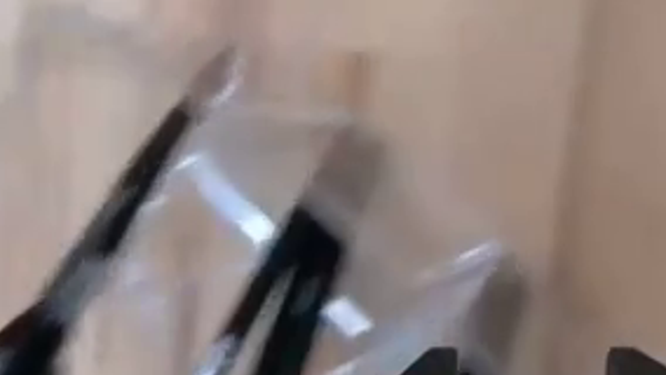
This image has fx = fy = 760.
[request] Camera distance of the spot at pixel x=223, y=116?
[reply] 29.4 centimeters
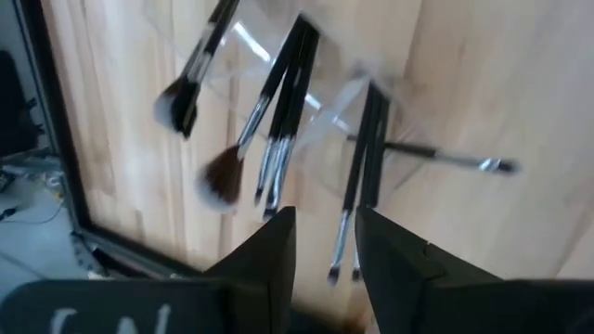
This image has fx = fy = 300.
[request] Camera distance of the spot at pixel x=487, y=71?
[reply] 19.0 centimeters
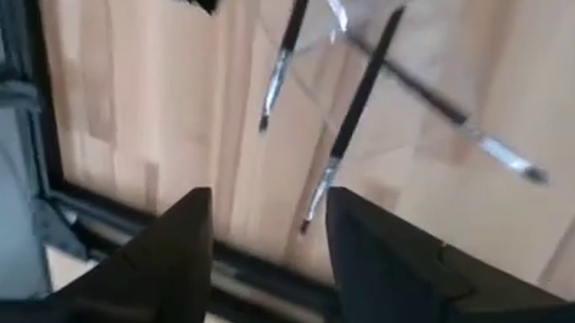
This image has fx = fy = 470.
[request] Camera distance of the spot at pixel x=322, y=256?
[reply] 36.5 centimeters
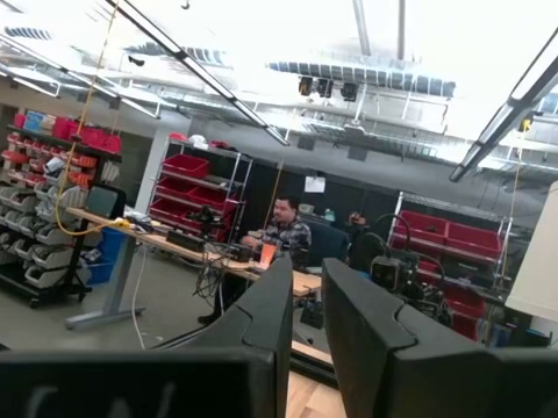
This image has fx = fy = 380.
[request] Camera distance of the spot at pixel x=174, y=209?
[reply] 543.1 centimeters
